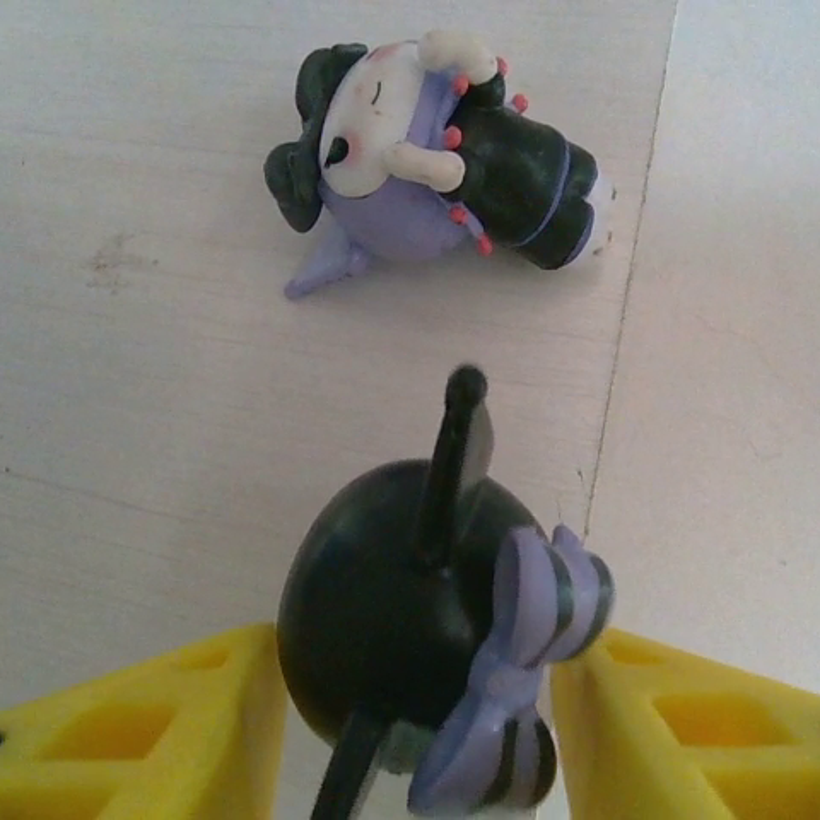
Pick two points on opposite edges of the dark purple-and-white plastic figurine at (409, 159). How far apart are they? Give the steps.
Actual span: about 5.2 cm
Edges: (265, 176), (567, 141)
Span in the image = sqrt((567 - 265)^2 + (176 - 141)^2) = 304 px
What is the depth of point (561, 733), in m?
0.090
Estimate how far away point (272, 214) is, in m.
0.144
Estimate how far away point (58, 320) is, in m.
0.149
